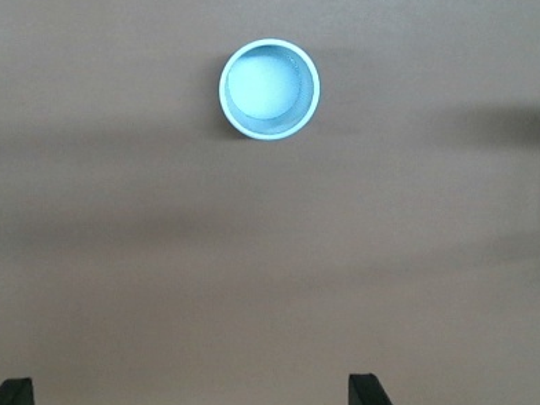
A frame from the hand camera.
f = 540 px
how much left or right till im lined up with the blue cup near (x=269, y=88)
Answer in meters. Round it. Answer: Roughly 0.06 m right.
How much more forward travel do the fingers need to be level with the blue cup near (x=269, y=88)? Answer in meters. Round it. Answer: Estimated 0.42 m.
